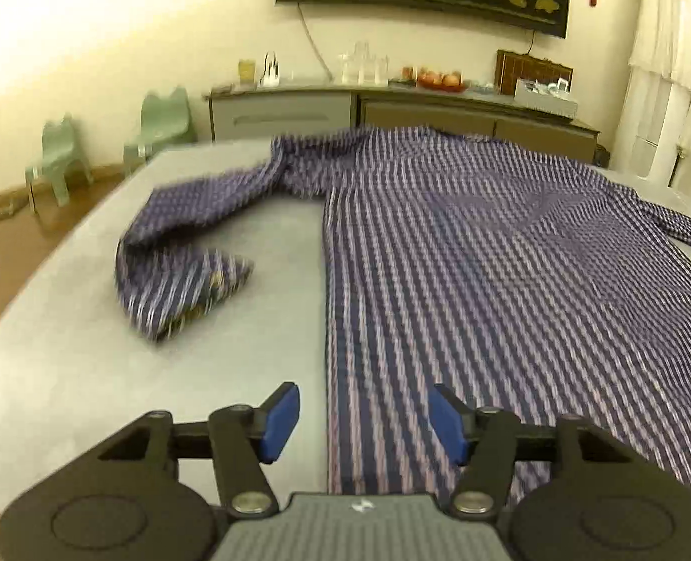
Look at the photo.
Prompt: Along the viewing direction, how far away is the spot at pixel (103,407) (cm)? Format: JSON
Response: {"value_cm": 19.2}

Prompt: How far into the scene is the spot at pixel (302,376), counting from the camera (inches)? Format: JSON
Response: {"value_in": 8.7}

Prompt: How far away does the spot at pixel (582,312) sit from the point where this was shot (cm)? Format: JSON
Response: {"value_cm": 24.8}

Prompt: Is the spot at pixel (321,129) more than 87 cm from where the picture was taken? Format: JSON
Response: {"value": true}

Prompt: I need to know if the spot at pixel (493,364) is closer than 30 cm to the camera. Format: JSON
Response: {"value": true}

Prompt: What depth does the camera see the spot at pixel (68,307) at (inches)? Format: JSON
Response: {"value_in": 10.6}

